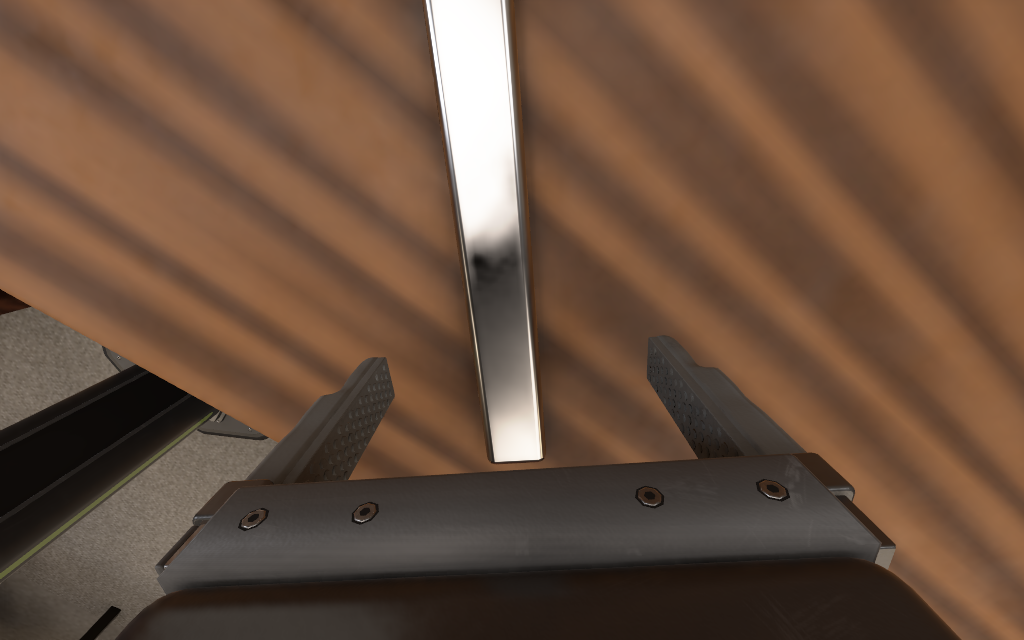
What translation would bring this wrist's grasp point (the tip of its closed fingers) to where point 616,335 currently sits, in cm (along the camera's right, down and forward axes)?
(6.3, -1.1, 6.9)

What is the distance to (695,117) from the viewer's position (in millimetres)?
188

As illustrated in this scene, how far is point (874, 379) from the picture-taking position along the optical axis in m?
0.239

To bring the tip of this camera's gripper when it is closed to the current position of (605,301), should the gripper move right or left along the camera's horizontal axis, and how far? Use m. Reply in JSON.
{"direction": "right", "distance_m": 0.054}

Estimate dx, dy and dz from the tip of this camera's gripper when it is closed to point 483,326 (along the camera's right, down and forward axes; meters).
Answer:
(-0.018, -0.017, 0.050)

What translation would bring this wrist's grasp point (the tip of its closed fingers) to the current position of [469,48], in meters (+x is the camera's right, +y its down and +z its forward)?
(-0.021, -0.140, 0.002)

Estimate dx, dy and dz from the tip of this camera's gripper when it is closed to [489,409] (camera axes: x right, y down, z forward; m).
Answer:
(-0.016, 0.035, 0.070)

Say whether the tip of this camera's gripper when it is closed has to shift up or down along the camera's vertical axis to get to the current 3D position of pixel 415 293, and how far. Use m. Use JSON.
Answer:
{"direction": "up", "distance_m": 0.036}

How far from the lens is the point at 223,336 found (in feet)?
0.781

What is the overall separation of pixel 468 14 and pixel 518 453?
0.234 meters

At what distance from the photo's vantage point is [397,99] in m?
0.188

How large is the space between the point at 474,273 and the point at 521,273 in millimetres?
25

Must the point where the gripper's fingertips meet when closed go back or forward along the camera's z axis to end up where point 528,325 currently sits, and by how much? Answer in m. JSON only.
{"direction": "forward", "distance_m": 0.049}

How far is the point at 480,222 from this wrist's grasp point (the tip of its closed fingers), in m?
0.078

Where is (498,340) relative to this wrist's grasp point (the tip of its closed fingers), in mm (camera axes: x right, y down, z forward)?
(-10, -9, 53)

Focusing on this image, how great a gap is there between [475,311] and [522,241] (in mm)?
47

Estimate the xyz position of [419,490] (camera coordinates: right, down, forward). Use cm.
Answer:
(-1.8, 3.2, 7.1)

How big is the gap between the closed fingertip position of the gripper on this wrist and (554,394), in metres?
0.094

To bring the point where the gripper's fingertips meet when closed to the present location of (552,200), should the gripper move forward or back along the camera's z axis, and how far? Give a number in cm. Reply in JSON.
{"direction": "forward", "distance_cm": 4.2}

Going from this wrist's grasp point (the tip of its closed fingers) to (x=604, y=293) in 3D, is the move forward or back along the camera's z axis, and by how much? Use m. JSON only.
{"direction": "forward", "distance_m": 0.060}
